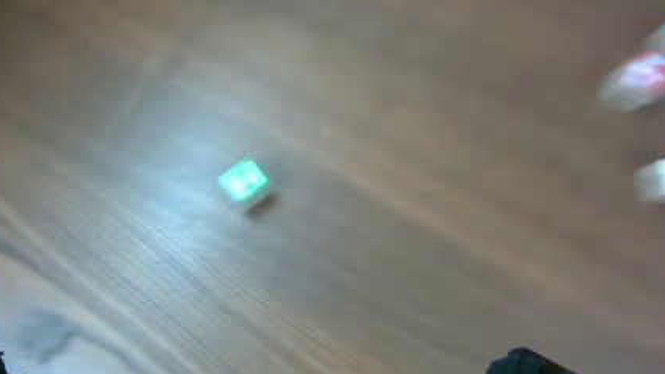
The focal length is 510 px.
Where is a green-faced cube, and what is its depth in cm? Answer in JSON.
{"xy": [244, 181], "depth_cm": 42.9}
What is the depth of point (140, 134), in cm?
48.4
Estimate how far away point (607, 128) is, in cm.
44.2
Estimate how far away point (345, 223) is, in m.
0.441
